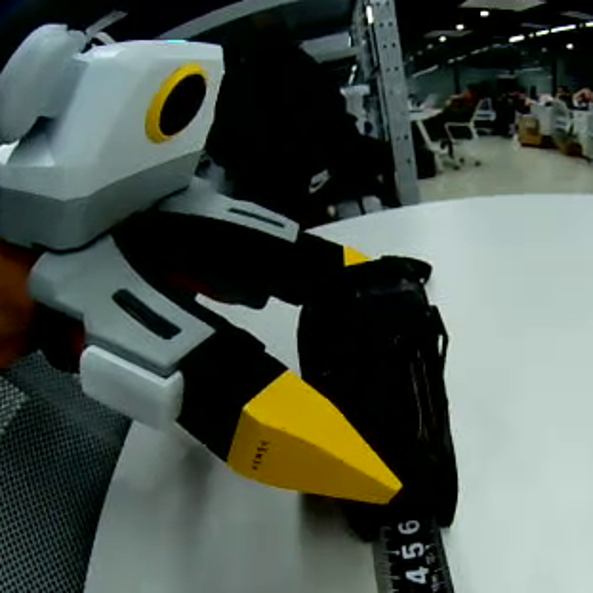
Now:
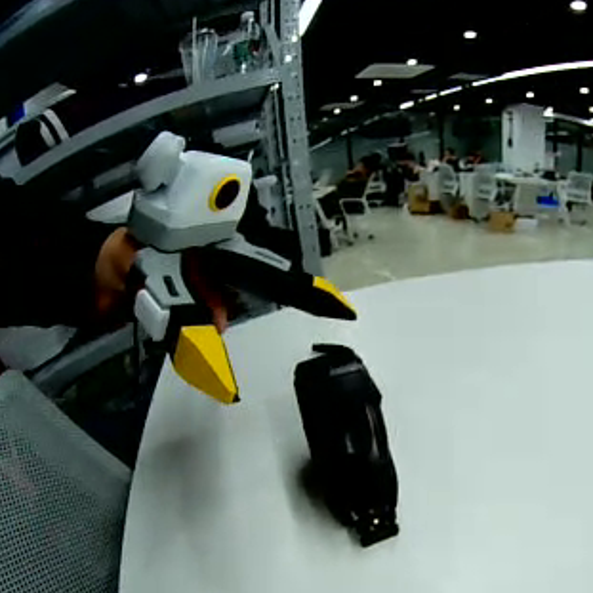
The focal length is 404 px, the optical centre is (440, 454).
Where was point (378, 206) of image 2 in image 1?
[487, 134]
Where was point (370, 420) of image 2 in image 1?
[416, 387]
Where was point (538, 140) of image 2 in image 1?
out of view
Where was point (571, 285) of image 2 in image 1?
out of view
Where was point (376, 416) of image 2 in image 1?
[427, 380]
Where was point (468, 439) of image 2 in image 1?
[575, 423]
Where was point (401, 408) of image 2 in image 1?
[482, 359]
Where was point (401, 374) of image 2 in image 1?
[489, 309]
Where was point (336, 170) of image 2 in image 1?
[442, 95]
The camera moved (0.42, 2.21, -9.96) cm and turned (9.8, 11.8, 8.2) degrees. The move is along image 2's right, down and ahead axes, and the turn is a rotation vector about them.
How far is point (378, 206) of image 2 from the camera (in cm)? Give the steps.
Same point in image 1: (487, 134)
Lens distortion: too large to triangulate
Estimated depth ≈ 455.5 cm
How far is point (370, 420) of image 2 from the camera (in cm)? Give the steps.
Same point in image 1: (416, 387)
Lens distortion: small
Without the rotation = (416, 387) rotated by (-9.8, -11.8, -8.2) degrees = (327, 466)
Disparity in y = 466 − 420 = 46 px
Pixels from centre = 466 − 454 = 12 px
Depth = (focal length × move down − pixels from centre × move ahead) / disparity = (404 × 2.21 − 12 × (-9.96)) / 46 = (892.84 − (-119.52)) / 46 = 1012.36 / 46 = 22.0 cm
